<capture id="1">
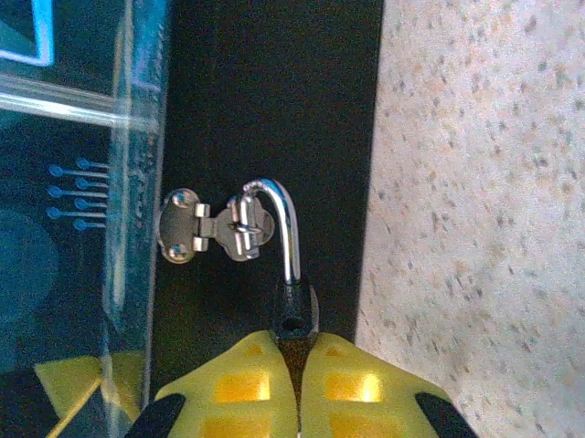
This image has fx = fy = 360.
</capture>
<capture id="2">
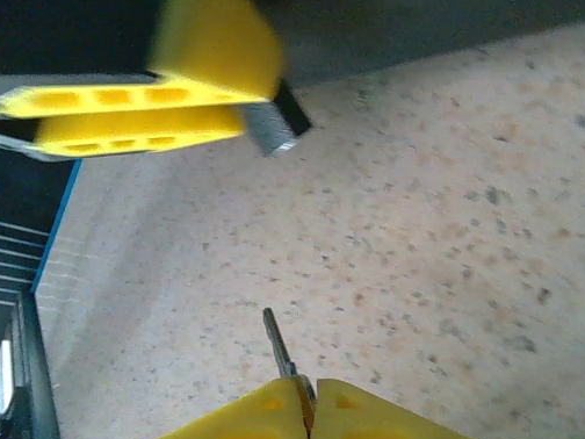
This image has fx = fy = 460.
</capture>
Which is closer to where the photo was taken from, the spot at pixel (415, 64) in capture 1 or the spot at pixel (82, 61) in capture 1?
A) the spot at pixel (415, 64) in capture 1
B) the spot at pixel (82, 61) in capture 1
A) the spot at pixel (415, 64) in capture 1

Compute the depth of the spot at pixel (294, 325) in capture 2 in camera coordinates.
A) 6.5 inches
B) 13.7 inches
A) 6.5 inches

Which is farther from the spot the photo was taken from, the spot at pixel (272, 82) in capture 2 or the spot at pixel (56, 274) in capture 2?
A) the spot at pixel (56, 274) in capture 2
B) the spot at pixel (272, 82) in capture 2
A) the spot at pixel (56, 274) in capture 2

